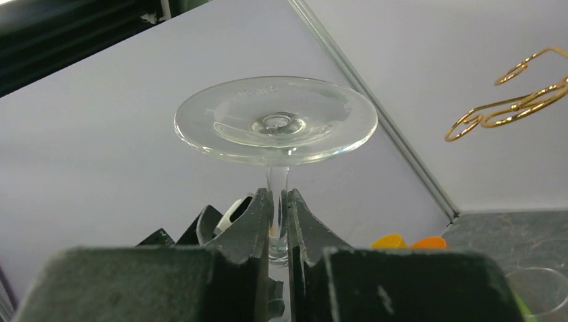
The actual distance between the spot at (x=483, y=84) and the spot at (x=207, y=81) is close to twenty-six inches.
The actual distance between the spot at (x=105, y=73) and the spot at (x=546, y=63) is close to thirty-seven inches.
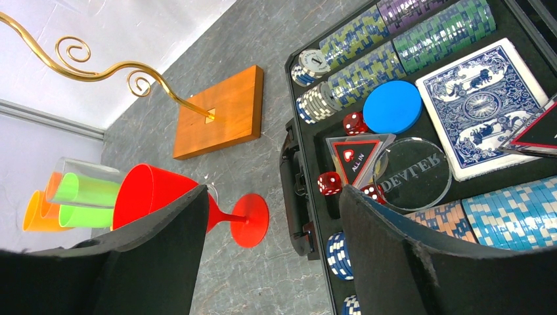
The actual distance between the spot at (x=20, y=25) and the spot at (x=38, y=19) is close to fifteen inches.
The actual distance between the spot at (x=61, y=244) and the spot at (x=295, y=20) is close to thirty-three inches.
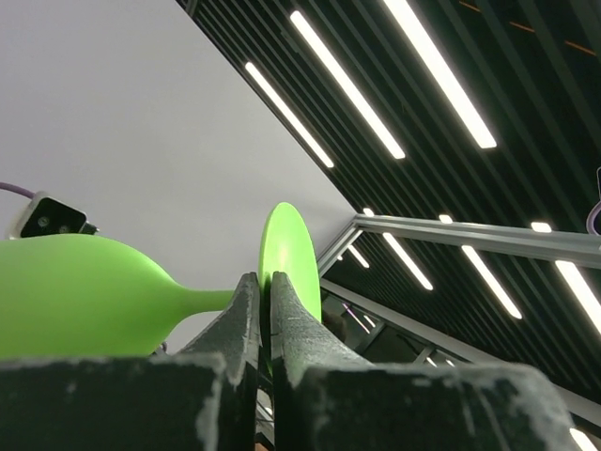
The actual distance between the spot at (x=472, y=157) and the spot at (x=454, y=228) is close to sixty-six inches.
The actual distance between the spot at (x=45, y=78) and the spot at (x=61, y=157) is close to six inches.
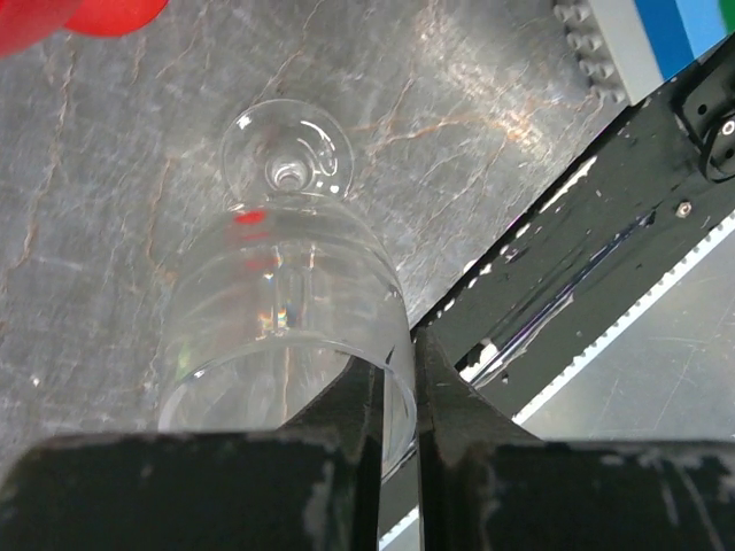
The actual distance between the spot at (x=368, y=117) and the spot at (x=597, y=74) is close to five inches.
The actual distance between the spot at (x=238, y=324) and the spot at (x=520, y=185) is close to eight inches.
